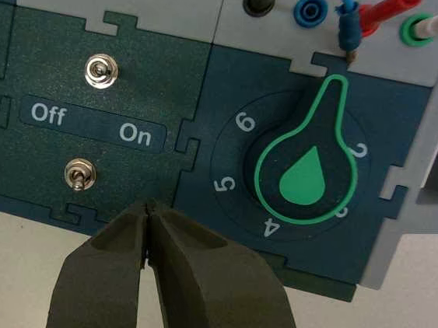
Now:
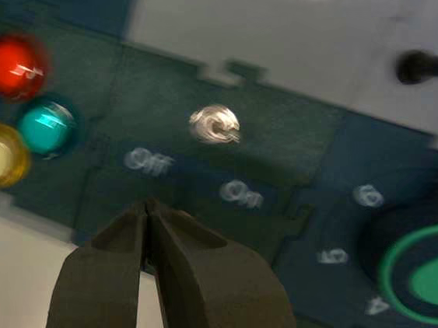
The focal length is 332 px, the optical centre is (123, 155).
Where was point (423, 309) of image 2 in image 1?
[293, 212]
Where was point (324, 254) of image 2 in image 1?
[216, 184]
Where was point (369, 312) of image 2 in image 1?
[265, 234]
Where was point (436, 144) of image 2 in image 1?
[291, 67]
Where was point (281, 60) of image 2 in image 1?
[149, 6]
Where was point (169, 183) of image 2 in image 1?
[68, 133]
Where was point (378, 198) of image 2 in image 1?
[252, 123]
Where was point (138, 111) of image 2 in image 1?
[32, 68]
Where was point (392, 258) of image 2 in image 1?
[258, 166]
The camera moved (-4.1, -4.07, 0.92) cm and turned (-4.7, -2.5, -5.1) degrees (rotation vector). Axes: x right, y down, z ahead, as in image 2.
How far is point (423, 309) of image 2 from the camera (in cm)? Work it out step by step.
In image 1: (293, 212)
Lens distortion: small
Corrected for the turn = (293, 212) rotated by (4.7, 2.5, 5.1) degrees = (305, 201)
Shift in x = 305 - 423 = -118 px
Pixels from centre = 305 - 123 = 182 px
Depth = (focal length * move right - pixels from centre * move ahead) / shift = (332 * (-4.1) - 182 * 0.92) / (-118) = (-1361.2 - 167.44) / (-118) = -1528.64 / (-118) = 13.0 cm
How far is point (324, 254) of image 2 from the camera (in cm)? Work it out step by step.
In image 1: (216, 184)
Lens distortion: small
Corrected for the turn = (216, 184) rotated by (4.7, 2.5, 5.1) degrees = (230, 166)
Shift in x = 230 - 324 = -94 px
Pixels from centre = 230 - 123 = 107 px
Depth = (focal length * move right - pixels from centre * move ahead) / shift = (332 * (-4.1) - 107 * 0.92) / (-94) = (-1361.2 - 98.44) / (-94) = -1459.64 / (-94) = 15.5 cm
